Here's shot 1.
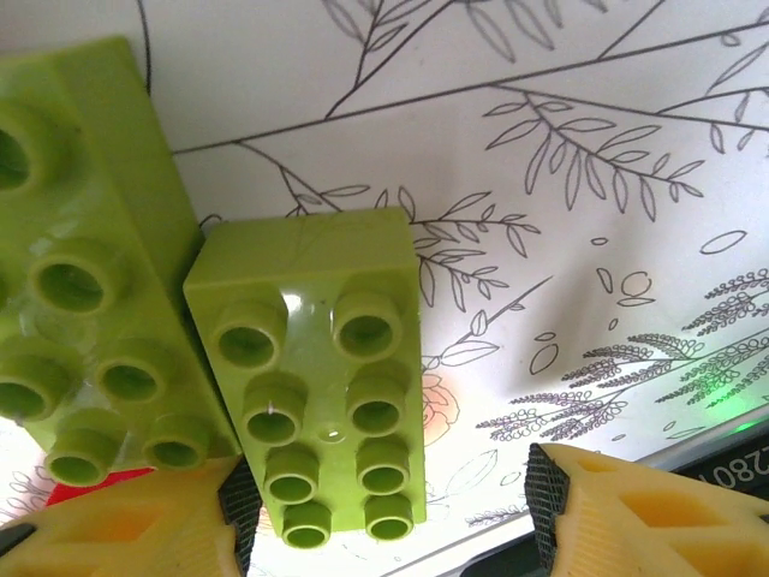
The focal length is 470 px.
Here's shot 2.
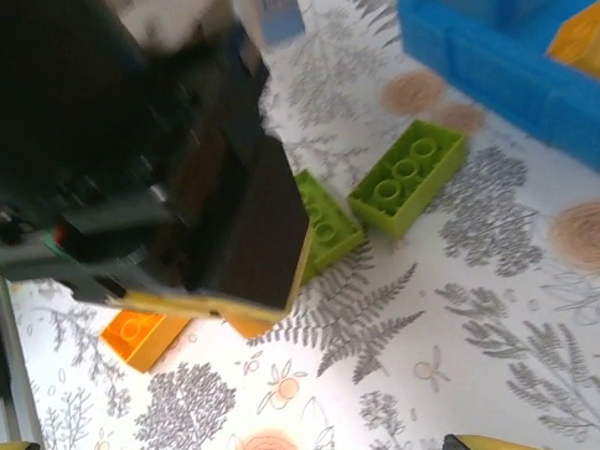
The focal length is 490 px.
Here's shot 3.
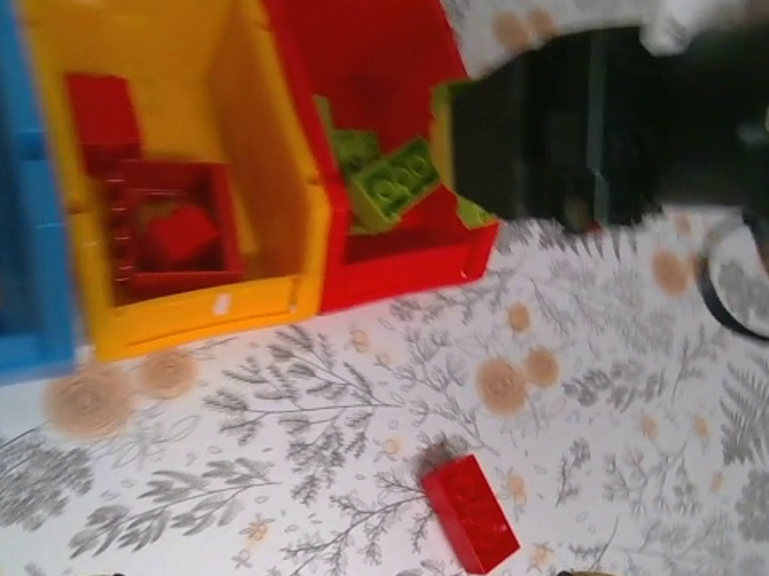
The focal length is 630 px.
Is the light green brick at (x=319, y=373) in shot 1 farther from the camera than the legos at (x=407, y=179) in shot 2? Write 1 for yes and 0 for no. 0
